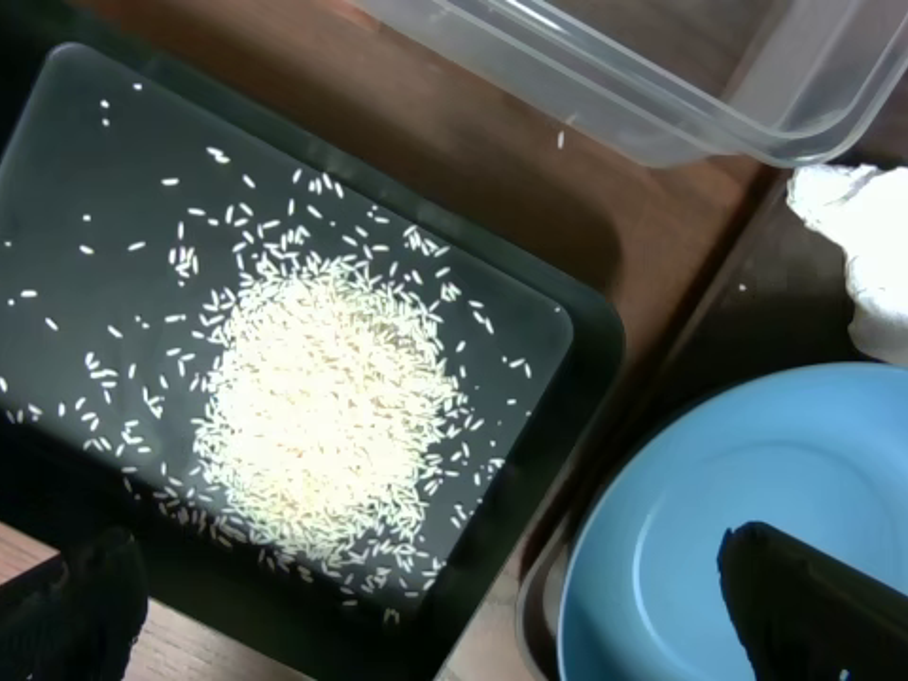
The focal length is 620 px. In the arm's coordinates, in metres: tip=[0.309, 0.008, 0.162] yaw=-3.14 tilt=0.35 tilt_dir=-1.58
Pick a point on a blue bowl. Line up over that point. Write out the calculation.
Blue bowl: pixel (863, 454)
Going straight down, the gripper lands at: (423, 377)
Offset right in the picture: about 0.187 m
Offset up in the picture: about -0.028 m
Picture right, in the arm's axes = (cos(yaw), sin(yaw)) = (cos(-3.14), sin(-3.14)) = (-1.000, -0.002)
Picture up, in the arm's axes = (-sin(yaw), cos(yaw)) = (0.002, -1.000)
Move = offset right * picture right + offset up * picture up = 0.187 * (-1.000, -0.002) + (-0.028) * (0.002, -1.000) = (-0.187, 0.028) m
Goal = tip + move = (0.309, 0.008) + (-0.187, 0.028) = (0.122, 0.036) m
Distance to move = sqrt((-0.187)^2 + 0.028^2) = 0.189 m
Lined up already (within 0.02 m)? 0.189 >= 0.02, so no
